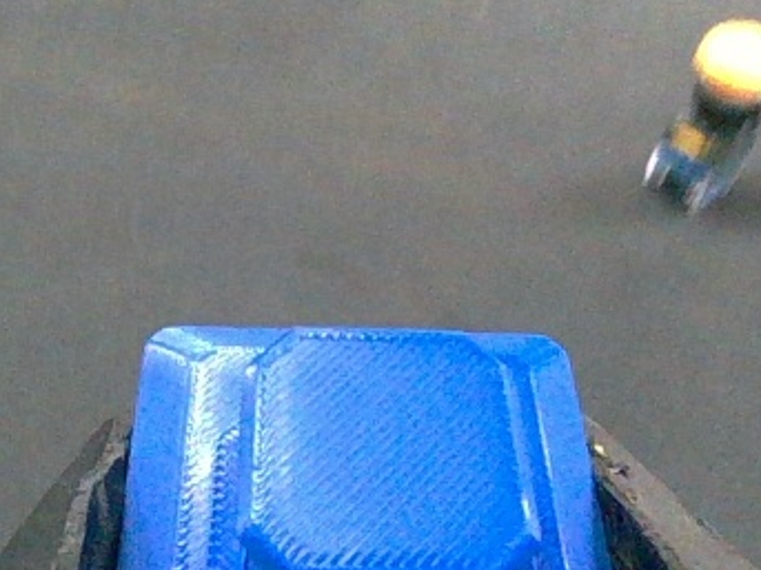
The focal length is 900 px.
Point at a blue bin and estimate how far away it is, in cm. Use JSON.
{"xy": [367, 568], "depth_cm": 6.4}
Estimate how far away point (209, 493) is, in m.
0.077
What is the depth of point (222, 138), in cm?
48.4
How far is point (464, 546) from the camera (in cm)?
6.6
